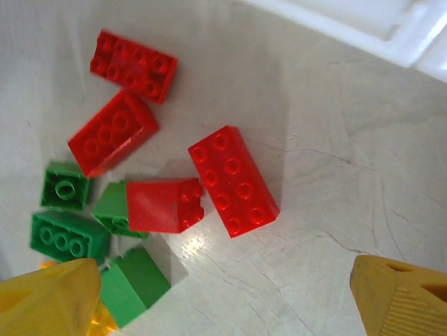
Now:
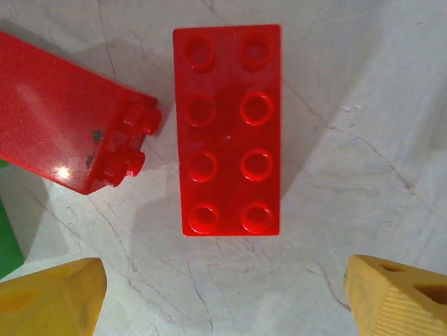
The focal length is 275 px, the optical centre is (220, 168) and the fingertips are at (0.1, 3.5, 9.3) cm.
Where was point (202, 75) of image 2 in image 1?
[206, 162]
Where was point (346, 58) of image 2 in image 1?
[276, 114]
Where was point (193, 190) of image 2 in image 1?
[224, 214]
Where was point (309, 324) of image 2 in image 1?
[338, 270]
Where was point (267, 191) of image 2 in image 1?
[256, 200]
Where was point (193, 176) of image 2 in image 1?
[221, 207]
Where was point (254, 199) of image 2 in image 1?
[252, 206]
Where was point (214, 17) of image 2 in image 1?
[205, 129]
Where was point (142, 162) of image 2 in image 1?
[203, 211]
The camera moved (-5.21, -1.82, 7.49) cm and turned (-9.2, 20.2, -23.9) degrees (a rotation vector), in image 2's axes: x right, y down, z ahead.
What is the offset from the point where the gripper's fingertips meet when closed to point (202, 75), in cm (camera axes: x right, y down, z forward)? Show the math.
Same point in image 1: (206, 162)
Lens distortion: small
Corrected for the turn = (206, 162) rotated by (9.2, -20.2, 23.9) degrees = (118, 89)
Disparity in x = 118 - 202 = -84 px
Pixels from centre = 118 - 220 = -102 px
Depth = (focal length × move right - pixels from centre × move ahead) / disparity = (275 × (-5.21) - (-102) × 7.49) / (-84) = (-1432.75 - (-763.98)) / (-84) = -668.77 / (-84) = 8.0 cm
Right of the camera = (x - centre x) × depth / focal length = (202 - 220) × 8.0 / 275 = -0.5 cm
Down from the camera = (y - centre y) × depth / focal length = (75 - 168) × 8.0 / 275 = -2.7 cm
From the fingertips = (right, down, depth) - fingertips = (-0.5, -2.7, 8.0) - (0.1, 3.5, 9.3) = (-0.6, -6.2, -1.3) cm
Between the fingers? no
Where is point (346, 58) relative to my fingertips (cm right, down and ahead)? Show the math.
Same point in image 1: (276, 114)
Lens distortion: small
Corrected for the turn = (276, 114) rotated by (9.2, -20.2, 23.9) degrees = (208, 77)
Disparity in x = 208 - 346 = -138 px
Pixels from centre = 208 - 220 = -12 px
Depth = (focal length × move right - pixels from centre × move ahead) / disparity = (275 × (-5.21) - (-12) × 7.49) / (-138) = (-1432.75 - (-89.88)) / (-138) = -1342.87 / (-138) = 9.7 cm
Right of the camera = (x - centre x) × depth / focal length = (346 - 220) × 9.7 / 275 = 4.4 cm
Down from the camera = (y - centre y) × depth / focal length = (58 - 168) × 9.7 / 275 = -3.9 cm
From the fingertips = (right, down, depth) - fingertips = (4.4, -3.9, 9.7) - (0.1, 3.5, 9.3) = (4.3, -7.4, 0.4) cm
Between the fingers? no
